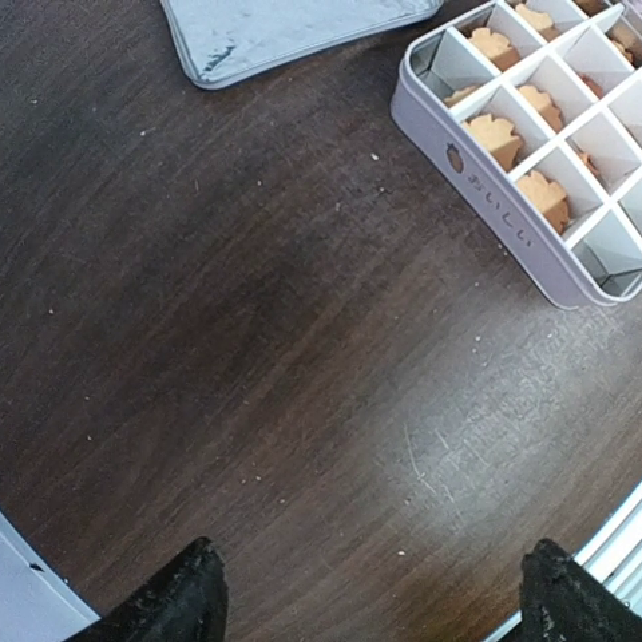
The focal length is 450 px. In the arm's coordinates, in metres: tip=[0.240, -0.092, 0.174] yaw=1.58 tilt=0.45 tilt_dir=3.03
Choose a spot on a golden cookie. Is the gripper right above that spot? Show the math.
Golden cookie: pixel (492, 133)
Spot straight below the gripper: (356, 433)
Offset right in the image ≈ 0.077 m
Offset up in the image ≈ 0.172 m
Image right, in the arm's axes = (cos(yaw), sin(yaw)) = (cos(1.58), sin(1.58)) = (-0.009, 1.000)
Image up, in the arm's axes = (-sin(yaw), cos(yaw)) = (-1.000, -0.009)
Move = offset right * image right + offset up * image up = 0.077 * (-0.009, 1.000) + 0.172 * (-1.000, -0.009) = (-0.173, 0.075) m
New position = tip + move = (0.240, -0.092) + (-0.173, 0.075) = (0.067, -0.017) m
Distance to move = sqrt((-0.173)^2 + 0.075^2) = 0.189 m
Lined up (within 0.02 m)? 0.189 >= 0.02, so no
